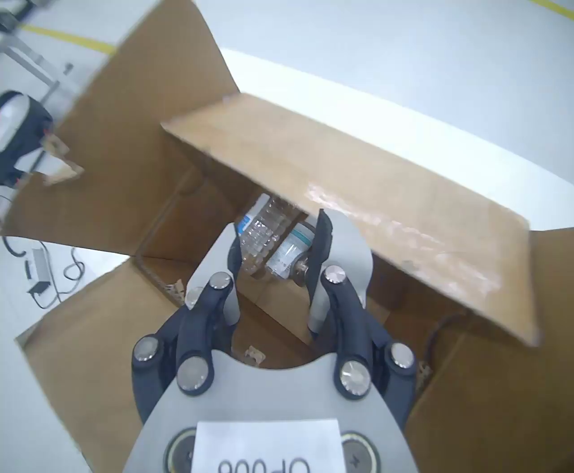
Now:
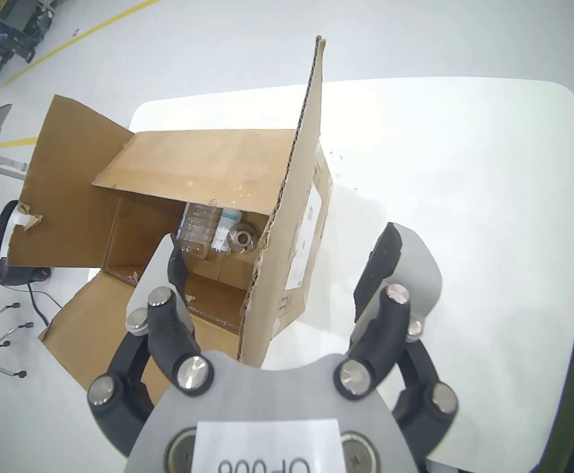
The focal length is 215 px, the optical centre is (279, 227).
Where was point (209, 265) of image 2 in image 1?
[251, 282]
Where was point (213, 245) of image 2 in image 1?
[270, 265]
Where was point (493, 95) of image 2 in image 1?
out of view
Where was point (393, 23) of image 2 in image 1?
[482, 78]
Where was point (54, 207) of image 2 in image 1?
[103, 156]
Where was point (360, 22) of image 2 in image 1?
[451, 62]
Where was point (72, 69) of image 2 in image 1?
out of view
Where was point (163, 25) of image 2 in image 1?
out of view
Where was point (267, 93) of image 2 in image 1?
[387, 106]
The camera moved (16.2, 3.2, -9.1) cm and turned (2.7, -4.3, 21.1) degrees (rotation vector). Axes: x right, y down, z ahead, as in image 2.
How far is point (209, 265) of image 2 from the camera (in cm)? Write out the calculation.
In image 1: (251, 282)
Lens distortion: small
With the camera's turn undone = (251, 282) rotated by (-2.7, 4.3, -21.1) degrees = (290, 296)
Parallax in x = 290 - 209 = 81 px
Pixels from centre = 290 - 279 = 11 px
Depth = (focal length · move right - pixels from centre · move ahead) / parallax = (215 · 16.2 - 11 · (-9.1)) / 81 = (3483 - (-100.1)) / 81 = 3583.1 / 81 = 44.2 cm
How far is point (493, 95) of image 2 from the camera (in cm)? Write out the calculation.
In image 1: out of view, so can't triangulate
Depth by eye ≈ 30.8 cm
